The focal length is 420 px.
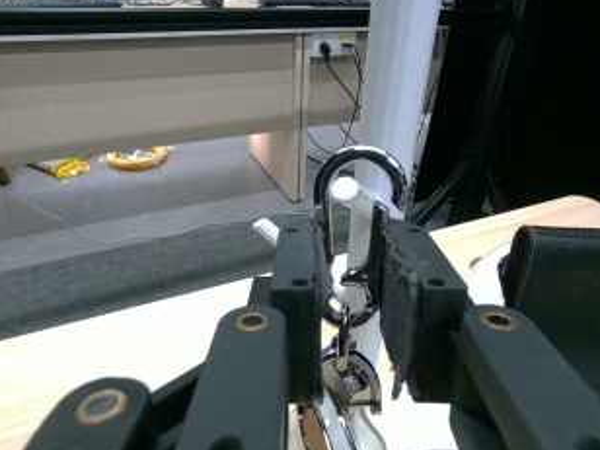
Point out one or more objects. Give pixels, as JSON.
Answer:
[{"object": "silver carabiner clip", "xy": [359, 178]}]

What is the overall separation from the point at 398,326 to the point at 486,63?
4.559ft

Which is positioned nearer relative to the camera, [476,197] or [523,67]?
[523,67]

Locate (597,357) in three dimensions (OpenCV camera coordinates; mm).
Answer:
(184, 82, 253)

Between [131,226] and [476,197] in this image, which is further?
[131,226]

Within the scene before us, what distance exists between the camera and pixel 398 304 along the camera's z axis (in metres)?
0.088

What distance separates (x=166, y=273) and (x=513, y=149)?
3.932 feet

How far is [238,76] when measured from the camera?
5.076 ft

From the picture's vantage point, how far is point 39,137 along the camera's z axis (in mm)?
1347

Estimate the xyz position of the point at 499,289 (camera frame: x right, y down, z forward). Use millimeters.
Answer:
(120, 39, 248)

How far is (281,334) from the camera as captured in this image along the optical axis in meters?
0.068

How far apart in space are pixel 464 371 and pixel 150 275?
143.6cm

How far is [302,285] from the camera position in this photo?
80mm

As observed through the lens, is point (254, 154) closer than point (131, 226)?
No

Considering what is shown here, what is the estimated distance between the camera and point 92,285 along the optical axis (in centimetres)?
134.8

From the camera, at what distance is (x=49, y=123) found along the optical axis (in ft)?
4.396

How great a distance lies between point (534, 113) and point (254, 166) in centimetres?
132.5

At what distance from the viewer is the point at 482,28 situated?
119.7 cm
